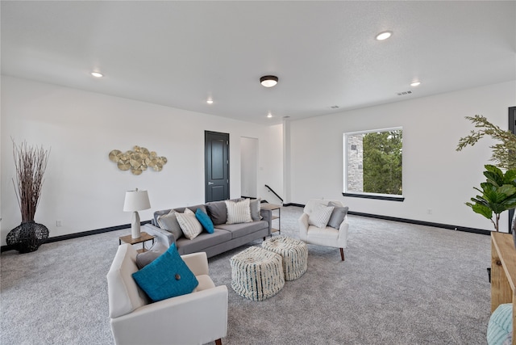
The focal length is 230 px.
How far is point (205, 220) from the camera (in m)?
3.31
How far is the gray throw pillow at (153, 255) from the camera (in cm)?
177.0
